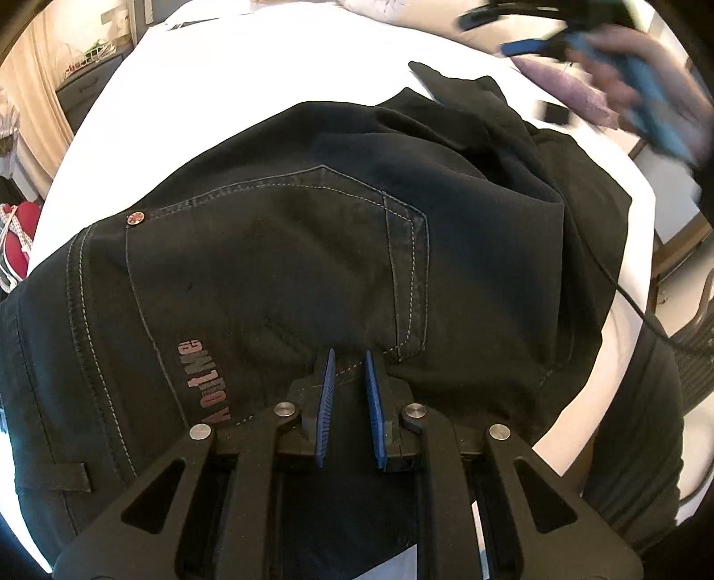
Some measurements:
How much distance separates the camera from the spot at pixel x=417, y=276?
[a] 13 centimetres
[b] 8 centimetres

[a]

How much distance separates the camera from the spot at pixel x=260, y=204?
[a] 8 centimetres
[b] 13 centimetres

[b]

How much distance separates the camera from the spot at pixel x=234, y=438?
[a] 3 centimetres
[b] 6 centimetres

[b]

How much distance separates the camera from the spot at pixel x=490, y=365?
[a] 6 centimetres
[b] 12 centimetres
[c] 3 centimetres
[d] 26 centimetres

[b]

How much distance separates the camera from the spot at pixel x=327, y=84?
[a] 26 centimetres
[b] 53 centimetres

[a]

How much distance separates the camera from the spot at pixel x=358, y=387?
[a] 6 centimetres
[b] 11 centimetres
[c] 4 centimetres

[b]

